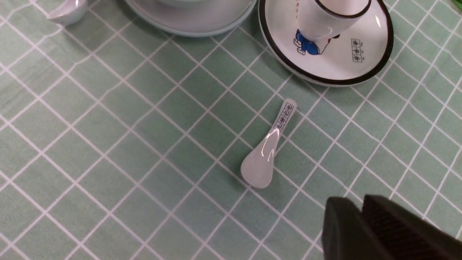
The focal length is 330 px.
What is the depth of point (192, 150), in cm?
37.6
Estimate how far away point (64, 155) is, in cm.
34.8
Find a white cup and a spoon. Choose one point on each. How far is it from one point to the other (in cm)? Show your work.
White cup: pixel (326, 16), depth: about 37.4 cm
Spoon: pixel (258, 161), depth: about 37.4 cm
Gap across the image: about 18.2 cm
Depth gap = 37.4 - 37.4 = 0.0 cm
Distance = sqrt(gap across the image^2 + depth gap^2) = sqrt(18.2^2 + 0.0^2) = 18.2 cm
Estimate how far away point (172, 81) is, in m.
0.395
